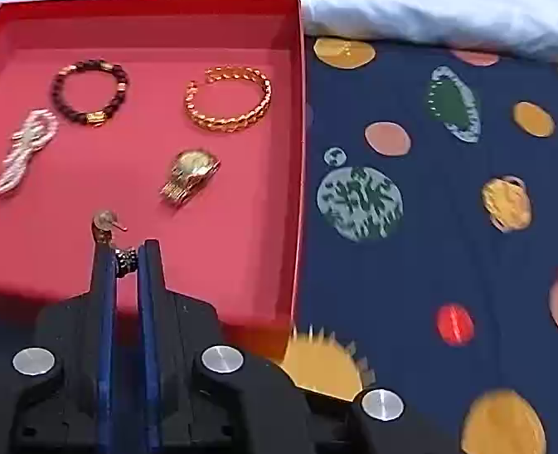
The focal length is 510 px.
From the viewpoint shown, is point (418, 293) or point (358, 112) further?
point (358, 112)

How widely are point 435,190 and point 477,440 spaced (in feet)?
0.483

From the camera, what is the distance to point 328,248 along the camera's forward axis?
280 millimetres

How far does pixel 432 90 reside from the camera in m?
0.354

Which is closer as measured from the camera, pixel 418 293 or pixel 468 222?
pixel 418 293

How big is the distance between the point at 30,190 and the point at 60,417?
0.260 m

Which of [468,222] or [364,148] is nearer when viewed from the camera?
[468,222]

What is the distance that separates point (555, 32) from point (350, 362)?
12.48 inches

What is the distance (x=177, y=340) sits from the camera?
89 mm

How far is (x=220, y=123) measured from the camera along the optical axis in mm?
319

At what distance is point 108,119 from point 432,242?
0.224m

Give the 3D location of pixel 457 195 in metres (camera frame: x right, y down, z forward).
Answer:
(0.111, -0.015, 0.303)

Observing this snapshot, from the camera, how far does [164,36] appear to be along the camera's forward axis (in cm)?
36.1

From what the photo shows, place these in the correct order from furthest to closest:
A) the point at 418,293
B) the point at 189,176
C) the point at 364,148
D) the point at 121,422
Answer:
the point at 364,148
the point at 189,176
the point at 418,293
the point at 121,422

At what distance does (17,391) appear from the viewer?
0.065m

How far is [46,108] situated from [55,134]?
0.101ft

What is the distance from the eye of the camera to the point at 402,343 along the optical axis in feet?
0.824

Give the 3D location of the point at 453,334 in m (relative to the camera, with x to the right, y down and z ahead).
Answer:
(0.093, 0.057, 0.254)

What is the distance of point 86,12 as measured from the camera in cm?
34.2

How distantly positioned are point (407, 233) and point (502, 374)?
0.097 meters

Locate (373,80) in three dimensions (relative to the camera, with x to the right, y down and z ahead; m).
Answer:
(0.071, -0.100, 0.355)

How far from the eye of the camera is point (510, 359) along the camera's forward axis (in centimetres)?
24.6

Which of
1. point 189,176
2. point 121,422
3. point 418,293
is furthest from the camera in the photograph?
point 189,176
